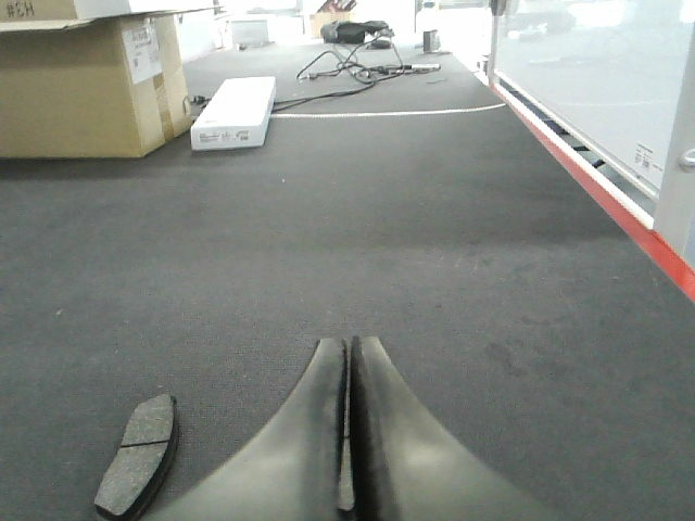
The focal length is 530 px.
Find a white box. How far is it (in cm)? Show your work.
Pixel: (232, 122)
Endpoints: (201, 113), (269, 113)
Apparent span = 269 - 201 = 68 px
True span ~ 14.9 cm
Distance from the camera = focal length * true span / apparent span = 530 * 14.9 / 68 = 116.1 cm
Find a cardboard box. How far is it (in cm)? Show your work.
Pixel: (98, 89)
Endpoints: (92, 23), (96, 156)
Apparent span = sqrt((96 - 92)**2 + (156 - 23)**2) = 133 px
True span ~ 24.4 cm
Distance from the camera = focal length * true span / apparent span = 530 * 24.4 / 133 = 97.2 cm
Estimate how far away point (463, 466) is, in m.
0.074
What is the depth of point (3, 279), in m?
0.612
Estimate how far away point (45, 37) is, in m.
0.947
